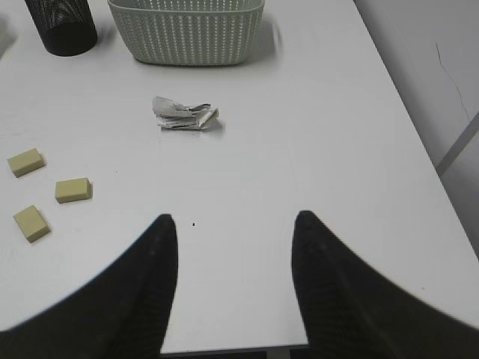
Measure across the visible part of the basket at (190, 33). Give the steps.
Actual size ≈ 17.5 cm
Edges: (120, 32), (255, 32)
Size in pixels = 255 - 120 = 135 px
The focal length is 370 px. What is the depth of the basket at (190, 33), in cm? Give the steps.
Depth = focal length · actual size / size in pixels = 370 · 17.5 / 135 = 48.0 cm
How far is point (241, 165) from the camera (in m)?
0.41
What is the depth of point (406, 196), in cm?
39.2
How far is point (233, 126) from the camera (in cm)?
44.8
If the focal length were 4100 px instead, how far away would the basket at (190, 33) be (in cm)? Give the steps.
Depth = focal length · actual size / size in pixels = 4100 · 17.5 / 135 = 531.5 cm
